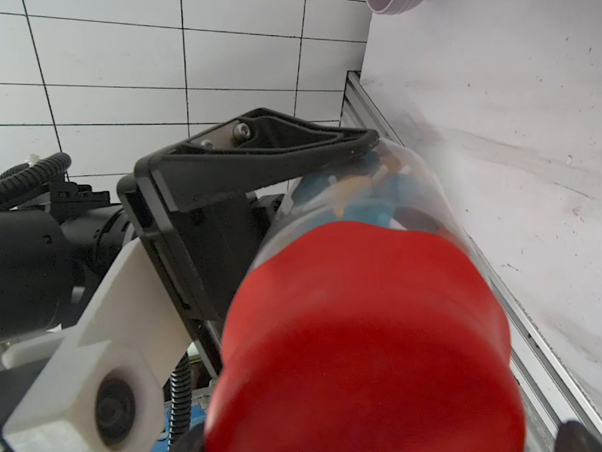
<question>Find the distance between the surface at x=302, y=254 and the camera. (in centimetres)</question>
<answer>About 9.9 centimeters</answer>
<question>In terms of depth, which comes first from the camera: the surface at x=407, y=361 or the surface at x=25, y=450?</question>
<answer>The surface at x=407, y=361</answer>
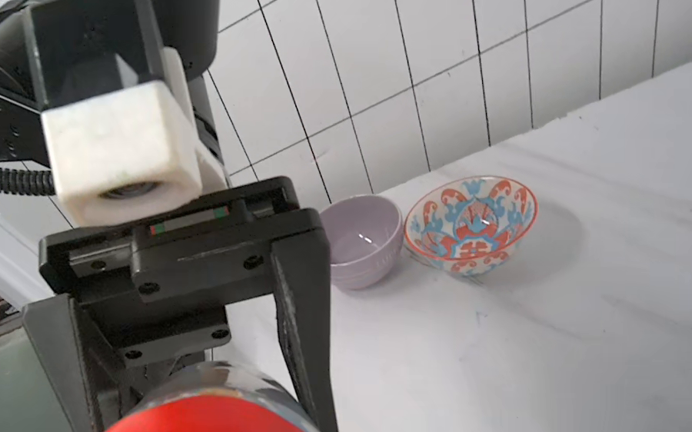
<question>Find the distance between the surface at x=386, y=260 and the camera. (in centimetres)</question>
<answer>About 58.7 centimeters</answer>
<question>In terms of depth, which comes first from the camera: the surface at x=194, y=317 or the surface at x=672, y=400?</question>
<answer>The surface at x=194, y=317</answer>
